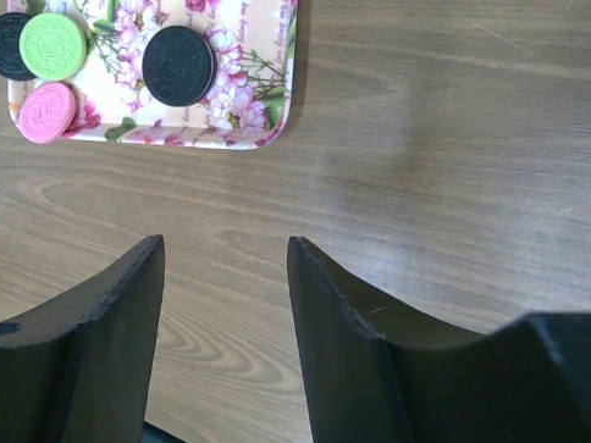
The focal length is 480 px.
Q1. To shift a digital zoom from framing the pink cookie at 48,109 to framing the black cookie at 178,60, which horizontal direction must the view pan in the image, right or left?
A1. right

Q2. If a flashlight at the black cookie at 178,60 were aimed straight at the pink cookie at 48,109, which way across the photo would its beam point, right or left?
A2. left

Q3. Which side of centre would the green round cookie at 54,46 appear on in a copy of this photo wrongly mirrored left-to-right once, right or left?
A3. right

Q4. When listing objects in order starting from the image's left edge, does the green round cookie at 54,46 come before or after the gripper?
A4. before

